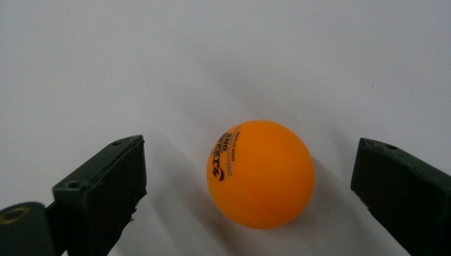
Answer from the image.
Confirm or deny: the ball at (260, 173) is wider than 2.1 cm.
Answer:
yes
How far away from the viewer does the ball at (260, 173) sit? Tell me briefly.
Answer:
I'd estimate 7.3 cm.
